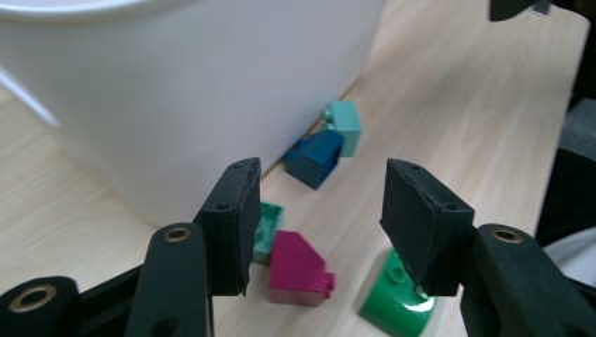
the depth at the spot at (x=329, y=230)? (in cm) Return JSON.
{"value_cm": 20.5}
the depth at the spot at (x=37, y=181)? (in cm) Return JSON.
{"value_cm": 21.6}
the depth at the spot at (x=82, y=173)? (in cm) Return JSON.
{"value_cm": 22.2}
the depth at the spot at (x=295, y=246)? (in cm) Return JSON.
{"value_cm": 16.5}
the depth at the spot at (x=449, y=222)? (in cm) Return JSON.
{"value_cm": 6.1}
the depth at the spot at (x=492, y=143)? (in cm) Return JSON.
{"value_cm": 26.1}
